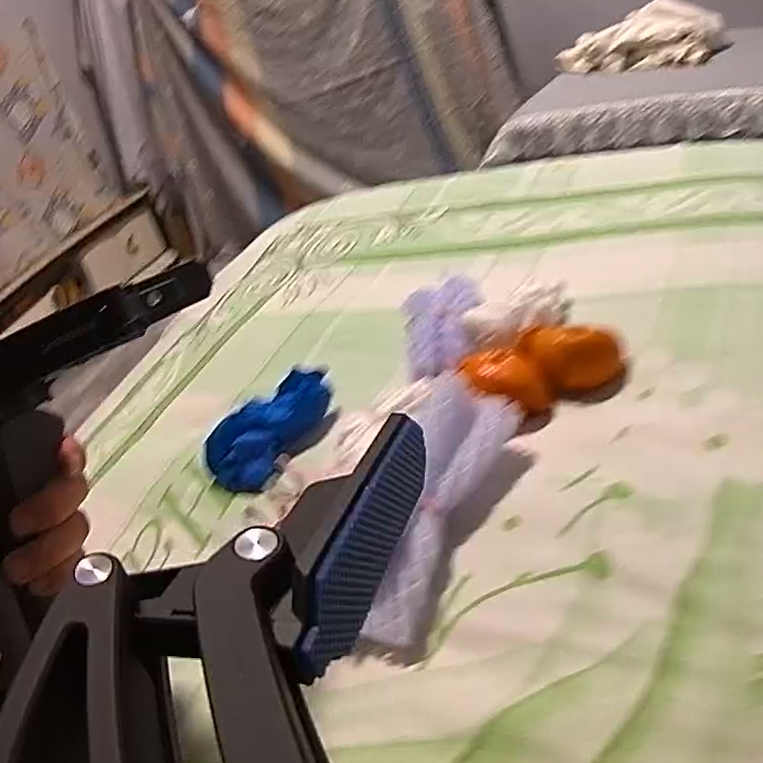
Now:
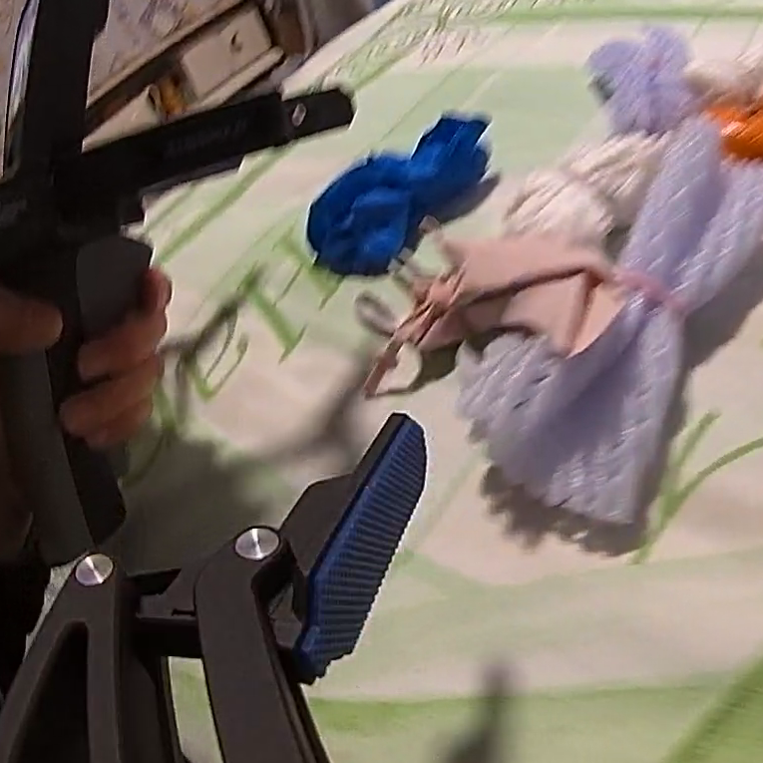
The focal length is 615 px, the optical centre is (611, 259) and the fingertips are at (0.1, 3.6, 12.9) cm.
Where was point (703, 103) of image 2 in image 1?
[476, 344]
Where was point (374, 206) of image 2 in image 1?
[249, 443]
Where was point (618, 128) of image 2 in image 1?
[411, 373]
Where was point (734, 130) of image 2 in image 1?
[485, 370]
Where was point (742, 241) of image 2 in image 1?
[481, 458]
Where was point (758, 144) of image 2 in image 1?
[501, 380]
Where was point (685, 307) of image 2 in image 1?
[443, 508]
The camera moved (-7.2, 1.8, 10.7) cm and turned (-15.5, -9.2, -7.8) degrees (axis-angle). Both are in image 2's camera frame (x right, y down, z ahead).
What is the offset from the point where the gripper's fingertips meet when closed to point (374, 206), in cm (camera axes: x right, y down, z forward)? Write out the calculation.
In image 1: (249, 443)
Lens distortion: too large to triangulate
Depth ≈ 28.0 cm
Right of the camera ≈ -11.4 cm
Down from the camera ≈ -2.5 cm
From the fingertips = (right, down, depth) - fingertips = (-11.4, -2.5, 28.0) - (0.1, 3.6, 12.9) = (-11.5, -6.1, 15.1) cm
Between the fingers? no
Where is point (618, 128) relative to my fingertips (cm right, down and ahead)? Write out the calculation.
In image 1: (411, 373)
Lens distortion: too large to triangulate
Depth ≈ 29.9 cm
Right of the camera = (x - centre x) × depth / focal length = (618 - 611) × 29.9 / 615 = 0.3 cm
Down from the camera = (y - centre y) × depth / focal length = (128 - 259) × 29.9 / 615 = -6.4 cm
From the fingertips = (right, down, depth) - fingertips = (0.3, -6.4, 29.9) - (0.1, 3.6, 12.9) = (0.2, -10.0, 17.0) cm
Between the fingers? no
